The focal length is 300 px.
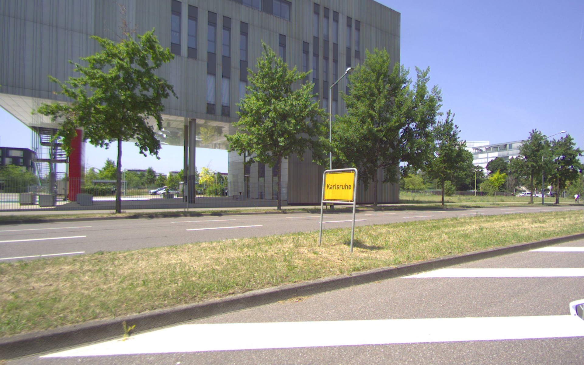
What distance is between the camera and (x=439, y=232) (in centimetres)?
885

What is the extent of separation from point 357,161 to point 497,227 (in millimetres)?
20055

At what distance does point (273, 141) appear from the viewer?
22.3 metres

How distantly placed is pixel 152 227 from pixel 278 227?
458cm

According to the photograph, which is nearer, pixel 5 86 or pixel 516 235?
pixel 516 235

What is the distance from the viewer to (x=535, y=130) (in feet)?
138

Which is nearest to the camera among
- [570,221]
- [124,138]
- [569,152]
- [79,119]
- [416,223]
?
[416,223]

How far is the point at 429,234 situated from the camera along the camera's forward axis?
8.45 m

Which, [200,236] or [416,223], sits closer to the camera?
[200,236]

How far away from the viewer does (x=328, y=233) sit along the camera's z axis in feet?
27.3

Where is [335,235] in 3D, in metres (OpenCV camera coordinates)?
(1.10, 1.31, 8.03)

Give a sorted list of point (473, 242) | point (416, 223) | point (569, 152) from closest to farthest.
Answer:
point (473, 242)
point (416, 223)
point (569, 152)

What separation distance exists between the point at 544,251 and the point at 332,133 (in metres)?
19.8

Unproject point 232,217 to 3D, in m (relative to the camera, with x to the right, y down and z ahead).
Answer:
(-3.06, 1.58, 14.87)

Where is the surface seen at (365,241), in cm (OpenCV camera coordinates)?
(168, 128, 711)

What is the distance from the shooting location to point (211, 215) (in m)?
15.8

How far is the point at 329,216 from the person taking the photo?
16.0 metres

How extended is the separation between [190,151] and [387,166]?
56.0 ft

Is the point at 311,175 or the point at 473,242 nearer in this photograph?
the point at 473,242

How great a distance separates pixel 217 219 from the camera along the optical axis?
13.9 metres

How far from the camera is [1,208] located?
61.9 ft

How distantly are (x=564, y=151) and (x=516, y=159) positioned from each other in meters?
10.3

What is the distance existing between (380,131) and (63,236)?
2101cm
